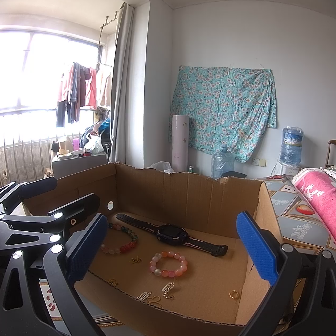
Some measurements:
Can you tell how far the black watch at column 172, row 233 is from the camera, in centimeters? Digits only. 30.8
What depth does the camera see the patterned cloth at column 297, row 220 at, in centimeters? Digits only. 30.3
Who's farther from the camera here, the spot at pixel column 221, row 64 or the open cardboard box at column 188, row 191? spot at pixel column 221, row 64
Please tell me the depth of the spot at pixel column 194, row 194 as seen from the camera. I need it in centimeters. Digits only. 33.0
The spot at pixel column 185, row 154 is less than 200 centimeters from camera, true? No
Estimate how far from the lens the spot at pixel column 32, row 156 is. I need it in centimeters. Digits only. 188.7
